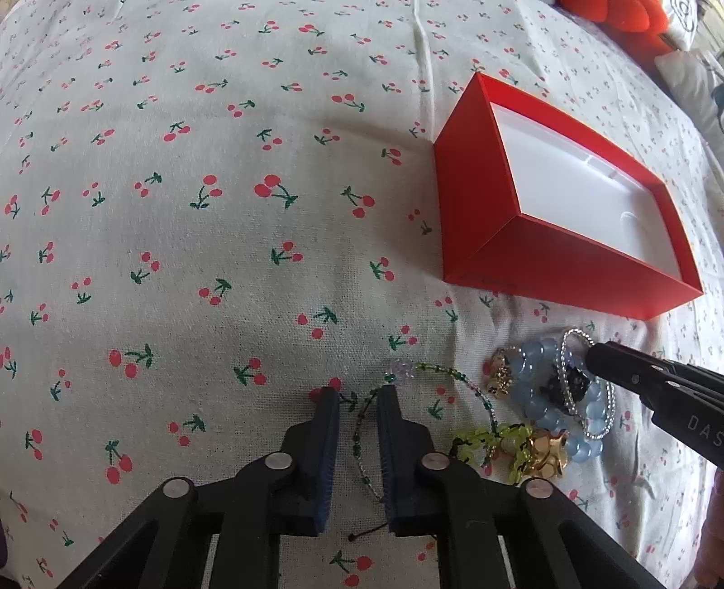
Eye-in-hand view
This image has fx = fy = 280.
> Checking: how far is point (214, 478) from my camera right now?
10.2 cm
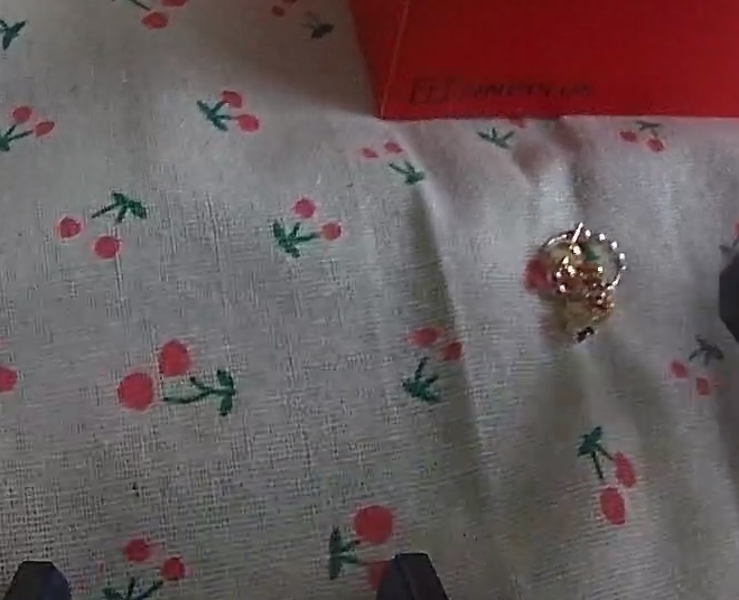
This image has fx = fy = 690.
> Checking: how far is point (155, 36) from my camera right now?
15.6 cm
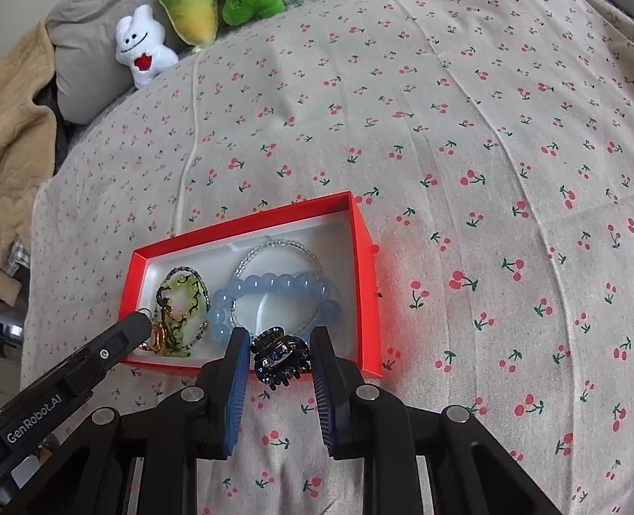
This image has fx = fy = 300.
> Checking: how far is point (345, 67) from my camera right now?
27.5 cm
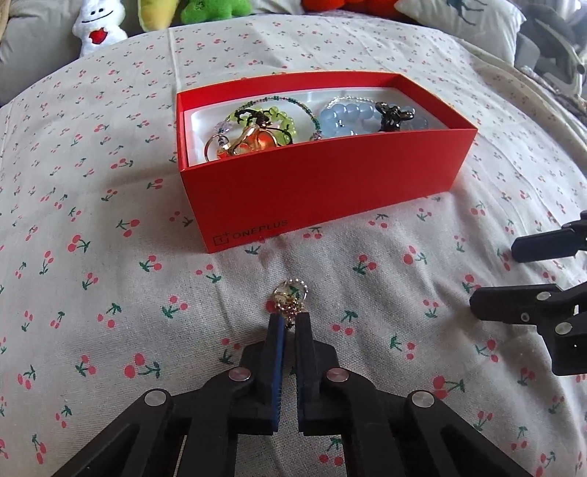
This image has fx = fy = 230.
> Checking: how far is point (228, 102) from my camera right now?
15.9 cm
